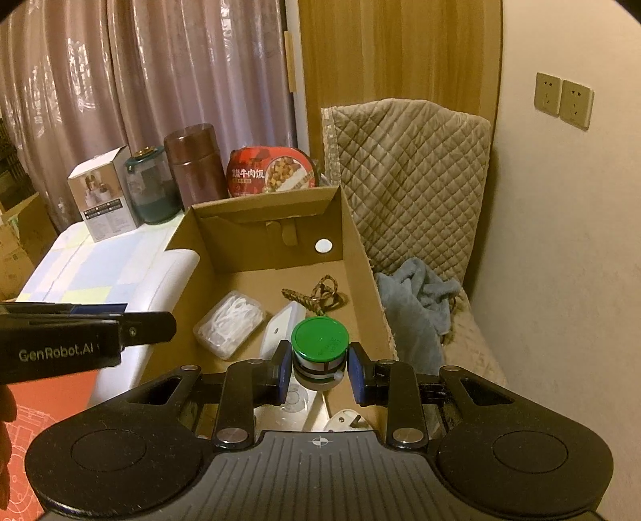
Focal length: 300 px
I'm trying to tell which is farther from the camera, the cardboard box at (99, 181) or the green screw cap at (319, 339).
the cardboard box
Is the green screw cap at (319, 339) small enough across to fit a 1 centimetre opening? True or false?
false
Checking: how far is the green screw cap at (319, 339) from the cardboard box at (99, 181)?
approx. 65.5 centimetres
